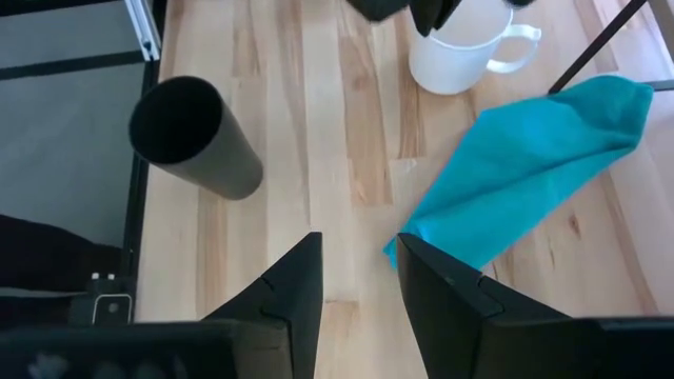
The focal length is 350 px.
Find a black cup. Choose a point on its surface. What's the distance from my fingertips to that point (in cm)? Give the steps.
Where the fingertips would meet: pixel (368, 247), depth ≈ 10.9 cm
Black cup: pixel (185, 135), depth ≈ 31.6 cm
Ahead = object depth - fingertip depth = 31.6 - 10.9 = 20.7 cm
Right of the fingertips ≈ -14.8 cm
Down from the fingertips ≈ -6.8 cm
Distance = √(ahead² + right² + down²) = √(20.7² + (-14.8)² + (-6.8)²) = 26.3 cm
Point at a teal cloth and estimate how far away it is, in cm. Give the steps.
Location: (541, 142)
Edges: (487, 110), (559, 202)
Apparent size = √((559 - 487)² + (202 - 110)²) = 117 px
Actual size ≈ 11.3 cm
Depth = focal length × actual size / apparent size = 350 × 11.3 / 117 = 33.8 cm
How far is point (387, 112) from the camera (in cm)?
39.0
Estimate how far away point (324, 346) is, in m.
0.325
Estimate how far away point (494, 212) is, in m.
0.324
